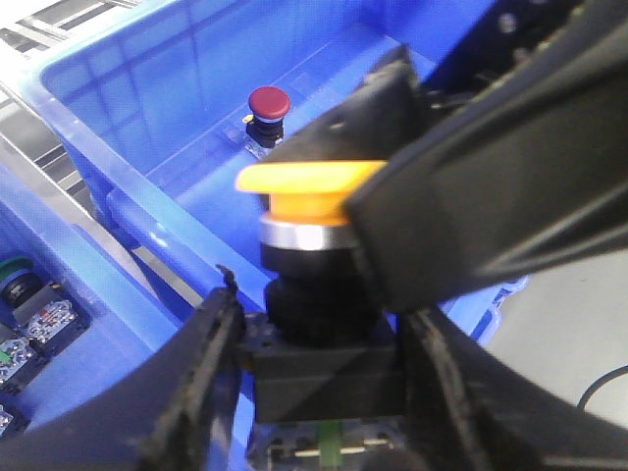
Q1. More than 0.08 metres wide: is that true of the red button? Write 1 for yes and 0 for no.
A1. 0

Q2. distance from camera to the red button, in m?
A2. 0.442 metres

